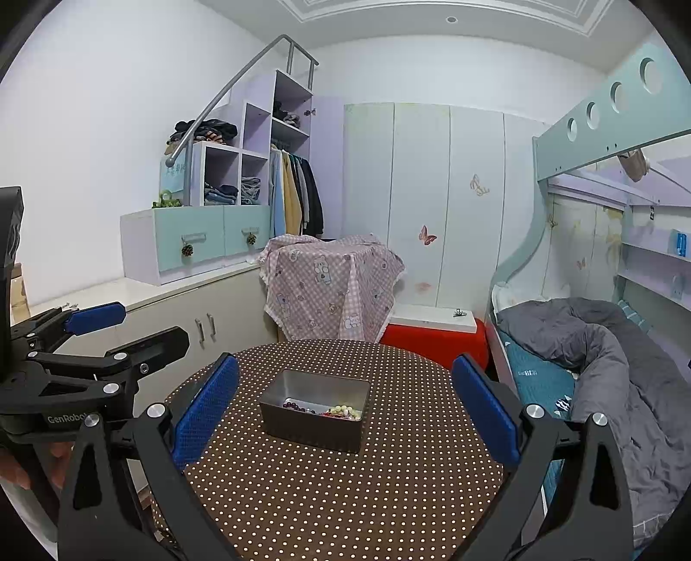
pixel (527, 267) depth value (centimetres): 151.0
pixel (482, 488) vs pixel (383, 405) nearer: pixel (482, 488)
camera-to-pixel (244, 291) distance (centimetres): 117.1
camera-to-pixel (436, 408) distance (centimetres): 40.2
